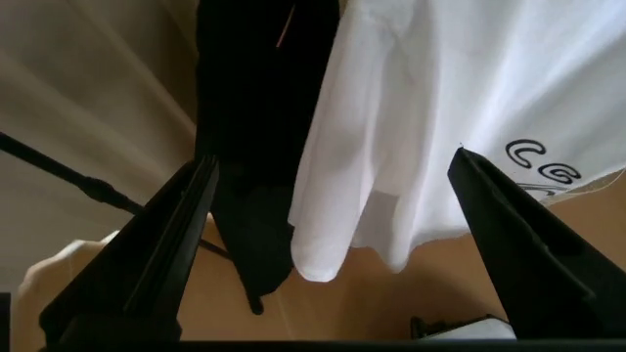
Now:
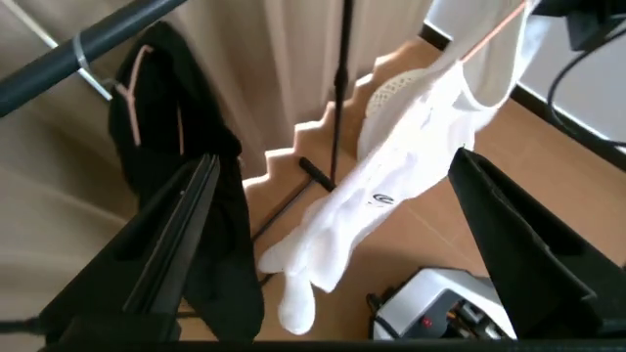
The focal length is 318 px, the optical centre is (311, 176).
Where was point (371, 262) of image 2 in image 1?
[430, 287]
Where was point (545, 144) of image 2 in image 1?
out of view
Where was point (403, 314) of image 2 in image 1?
out of view
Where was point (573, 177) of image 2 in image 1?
out of view
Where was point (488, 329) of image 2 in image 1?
out of view
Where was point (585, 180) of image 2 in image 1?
out of view
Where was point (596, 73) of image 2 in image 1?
out of view
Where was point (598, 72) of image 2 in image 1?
out of view
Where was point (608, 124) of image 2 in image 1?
out of view
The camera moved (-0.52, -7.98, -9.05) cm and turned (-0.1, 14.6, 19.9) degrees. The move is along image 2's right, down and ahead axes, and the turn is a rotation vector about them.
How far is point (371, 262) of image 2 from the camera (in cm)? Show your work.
Match in image 1: (430, 287)
Lens distortion: small
Corrected for the turn = (430, 287) rotated by (0.1, -14.6, -19.9) degrees = (373, 248)
Parallax in y = 248 - 262 = -14 px
Pixels from centre = 248 - 176 = 72 px
Depth = (focal length * move down - pixels from centre * move ahead) / parallax = (318 * (-7.98) - 72 * (-9.05)) / (-14) = (-2537.64 - (-651.6)) / (-14) = -1886.04 / (-14) = 134.7 cm
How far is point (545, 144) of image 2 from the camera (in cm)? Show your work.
Match in image 1: out of view, so can't triangulate
Depth: about 148.8 cm
